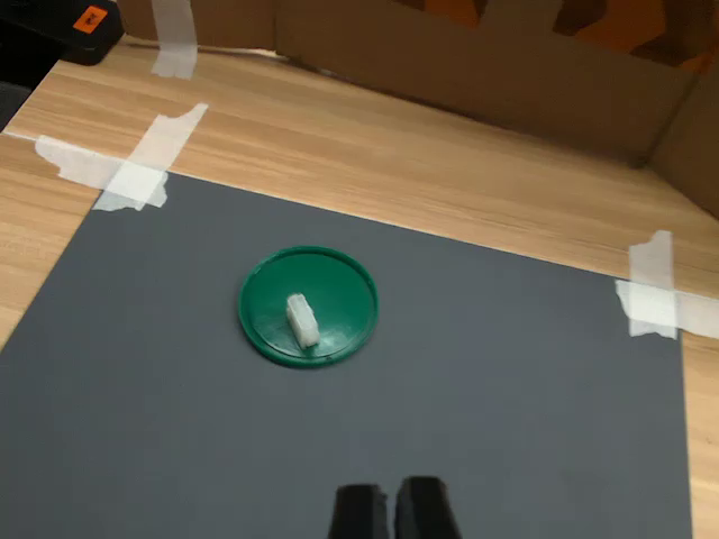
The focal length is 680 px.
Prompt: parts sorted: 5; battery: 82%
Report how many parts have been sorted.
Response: 5 parts have been sorted.

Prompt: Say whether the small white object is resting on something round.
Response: Yes, the small white object is resting on something round.

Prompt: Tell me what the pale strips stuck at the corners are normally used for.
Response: Tape like that is normally used to hold things in place or stick them together.

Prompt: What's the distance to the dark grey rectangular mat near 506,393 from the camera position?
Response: 41 cm.

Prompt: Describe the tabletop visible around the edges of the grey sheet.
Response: It is a light surface with a wood-grain look.

